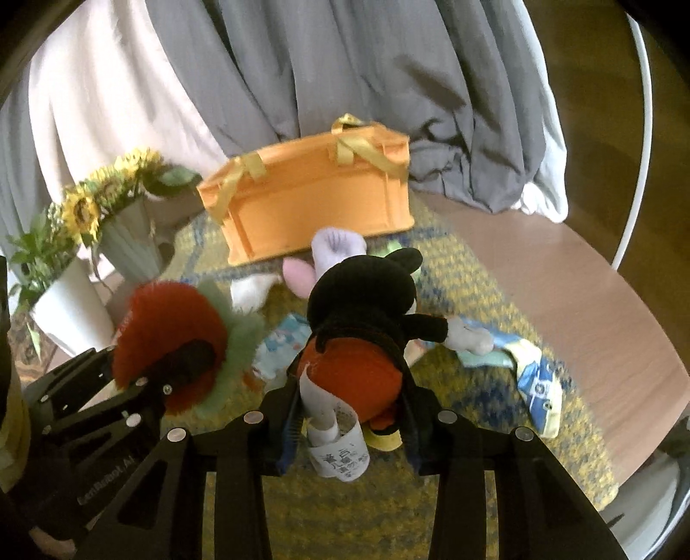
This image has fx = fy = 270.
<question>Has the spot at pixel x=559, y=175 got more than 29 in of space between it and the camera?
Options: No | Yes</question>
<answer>No</answer>
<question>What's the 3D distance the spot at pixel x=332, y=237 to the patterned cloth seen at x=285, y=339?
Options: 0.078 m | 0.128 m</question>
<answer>0.128 m</answer>
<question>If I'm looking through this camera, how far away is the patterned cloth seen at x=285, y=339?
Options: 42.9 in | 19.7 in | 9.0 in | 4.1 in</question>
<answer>9.0 in</answer>
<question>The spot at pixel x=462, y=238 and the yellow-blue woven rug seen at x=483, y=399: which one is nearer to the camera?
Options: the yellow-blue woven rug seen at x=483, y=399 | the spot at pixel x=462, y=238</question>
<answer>the yellow-blue woven rug seen at x=483, y=399</answer>
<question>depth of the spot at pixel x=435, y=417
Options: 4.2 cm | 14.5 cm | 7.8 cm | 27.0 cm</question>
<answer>7.8 cm</answer>
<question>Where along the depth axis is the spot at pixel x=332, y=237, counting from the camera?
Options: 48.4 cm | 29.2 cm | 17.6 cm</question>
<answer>29.2 cm</answer>
